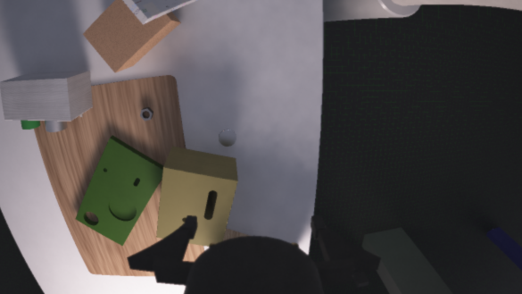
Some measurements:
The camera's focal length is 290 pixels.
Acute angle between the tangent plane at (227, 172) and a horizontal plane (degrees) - 90°
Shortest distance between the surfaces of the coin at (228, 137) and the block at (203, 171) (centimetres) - 1.5 cm
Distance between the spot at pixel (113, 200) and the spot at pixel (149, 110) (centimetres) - 16.5 cm
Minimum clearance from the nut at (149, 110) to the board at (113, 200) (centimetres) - 4.9 cm
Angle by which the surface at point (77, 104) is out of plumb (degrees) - 0°
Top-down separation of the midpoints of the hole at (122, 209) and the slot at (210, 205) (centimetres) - 15.4 cm
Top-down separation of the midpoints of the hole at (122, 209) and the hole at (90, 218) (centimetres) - 6.8 cm
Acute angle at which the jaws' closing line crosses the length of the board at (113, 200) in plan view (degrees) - 55°
